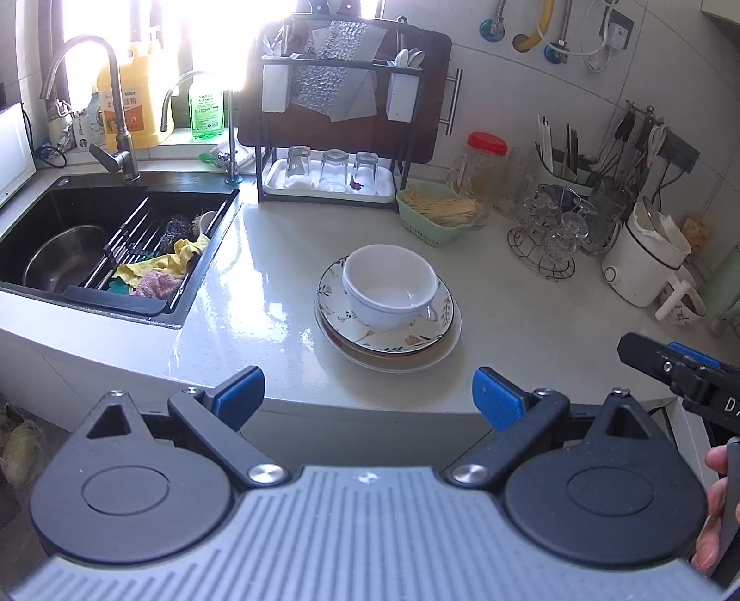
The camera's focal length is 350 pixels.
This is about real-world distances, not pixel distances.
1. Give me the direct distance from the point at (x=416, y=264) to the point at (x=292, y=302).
19.1 centimetres
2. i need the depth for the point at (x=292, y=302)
51.4 centimetres
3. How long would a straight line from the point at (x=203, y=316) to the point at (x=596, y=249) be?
83.6 centimetres
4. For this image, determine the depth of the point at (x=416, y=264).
49.0 centimetres
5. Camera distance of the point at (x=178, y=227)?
66.9 centimetres
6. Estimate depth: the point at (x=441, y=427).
45.3 centimetres
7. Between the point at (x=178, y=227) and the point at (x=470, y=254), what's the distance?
60.9 centimetres
